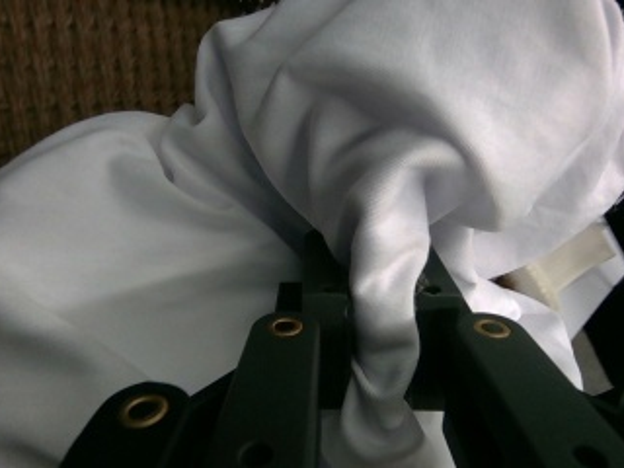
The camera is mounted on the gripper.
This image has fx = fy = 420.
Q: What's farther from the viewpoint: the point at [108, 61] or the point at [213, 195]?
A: The point at [108, 61]
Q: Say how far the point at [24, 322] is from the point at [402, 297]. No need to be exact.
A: 8 cm
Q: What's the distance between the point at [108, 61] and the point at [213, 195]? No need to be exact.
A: 17 cm
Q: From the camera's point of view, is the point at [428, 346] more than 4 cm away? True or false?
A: True
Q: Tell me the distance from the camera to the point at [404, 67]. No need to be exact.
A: 9 cm
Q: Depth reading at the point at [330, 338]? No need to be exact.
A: 8 cm
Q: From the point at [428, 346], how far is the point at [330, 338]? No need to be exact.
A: 2 cm
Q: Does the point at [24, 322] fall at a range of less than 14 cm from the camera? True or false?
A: True
